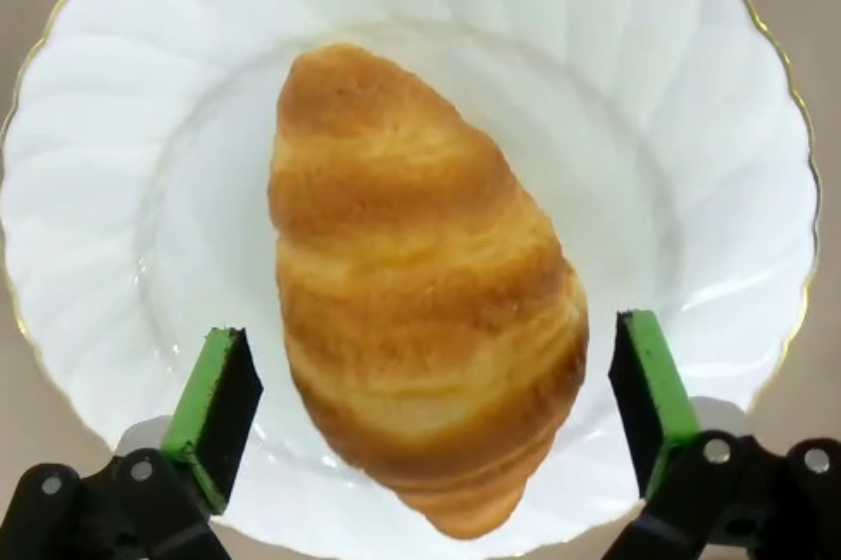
The distance separating the round white plate at (638, 35) and the golden-brown croissant at (423, 295) is roughly 7.1 cm.
The real-world width of the golden-brown croissant is close to 6.4 cm.
